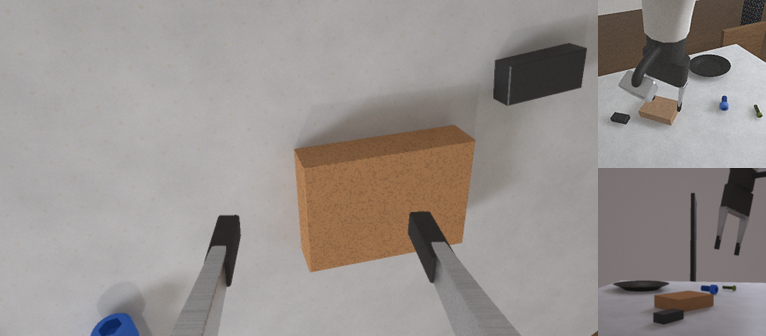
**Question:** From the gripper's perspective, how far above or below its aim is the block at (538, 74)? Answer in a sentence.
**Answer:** You need 3.2 cm up.

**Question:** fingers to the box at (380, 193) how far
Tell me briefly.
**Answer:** About 14.1 cm straight-line.

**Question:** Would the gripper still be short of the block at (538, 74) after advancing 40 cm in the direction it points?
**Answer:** no

